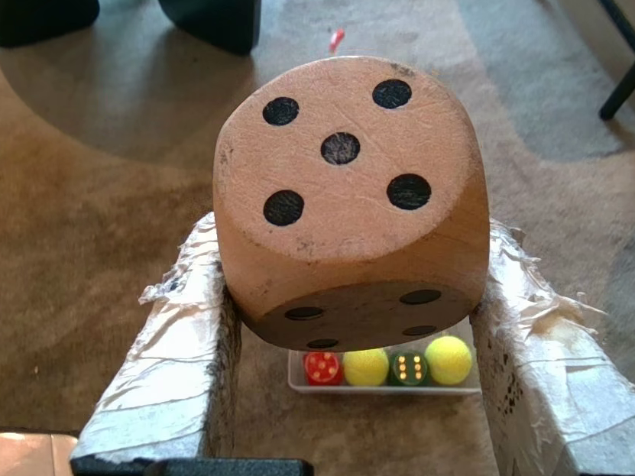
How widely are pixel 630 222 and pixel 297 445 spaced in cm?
67.8

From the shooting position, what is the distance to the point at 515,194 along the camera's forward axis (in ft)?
2.890

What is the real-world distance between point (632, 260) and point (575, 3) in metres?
0.651

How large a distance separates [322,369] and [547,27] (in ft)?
2.998

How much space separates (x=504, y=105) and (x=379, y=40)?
29.8 cm

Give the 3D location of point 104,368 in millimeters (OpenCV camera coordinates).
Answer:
(-317, 195, 721)

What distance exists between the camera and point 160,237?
83.0 cm

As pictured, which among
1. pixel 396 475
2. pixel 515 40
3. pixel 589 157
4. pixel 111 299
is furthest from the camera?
pixel 515 40

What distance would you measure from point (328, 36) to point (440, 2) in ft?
0.913

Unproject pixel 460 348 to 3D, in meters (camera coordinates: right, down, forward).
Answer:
(0.197, 0.153, 0.681)

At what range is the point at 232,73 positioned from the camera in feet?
3.325

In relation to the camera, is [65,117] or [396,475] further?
[65,117]

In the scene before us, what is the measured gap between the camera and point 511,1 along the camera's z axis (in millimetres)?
1137

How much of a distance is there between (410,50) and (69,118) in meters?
0.703

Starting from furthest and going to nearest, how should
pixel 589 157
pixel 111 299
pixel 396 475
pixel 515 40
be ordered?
pixel 515 40
pixel 589 157
pixel 111 299
pixel 396 475

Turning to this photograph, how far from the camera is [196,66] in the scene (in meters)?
1.025

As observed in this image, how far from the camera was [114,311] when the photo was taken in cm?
76.7

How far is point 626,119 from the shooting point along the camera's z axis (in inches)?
38.38

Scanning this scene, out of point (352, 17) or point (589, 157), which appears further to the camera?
point (352, 17)

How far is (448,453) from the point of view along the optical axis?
671mm

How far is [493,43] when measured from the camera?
1.068m

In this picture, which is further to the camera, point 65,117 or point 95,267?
point 65,117

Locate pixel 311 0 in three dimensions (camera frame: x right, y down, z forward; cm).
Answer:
(-1.5, -53.4, 112.9)
